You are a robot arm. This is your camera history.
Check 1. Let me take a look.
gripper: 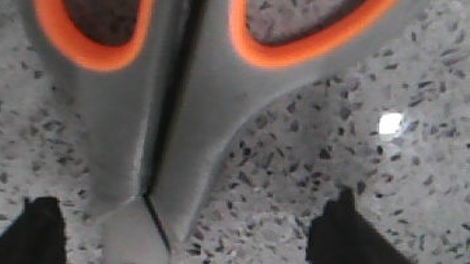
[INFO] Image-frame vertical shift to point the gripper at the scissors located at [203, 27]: up
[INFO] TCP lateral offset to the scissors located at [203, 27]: right: 0.3 centimetres
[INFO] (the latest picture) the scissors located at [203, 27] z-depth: 12.6 centimetres
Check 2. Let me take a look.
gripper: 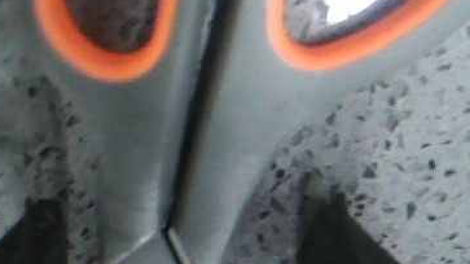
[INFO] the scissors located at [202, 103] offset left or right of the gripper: right: 0.3 centimetres
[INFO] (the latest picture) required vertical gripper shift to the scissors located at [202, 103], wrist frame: up: 2.5 centimetres
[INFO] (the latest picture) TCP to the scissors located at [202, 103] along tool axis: 0.9 centimetres
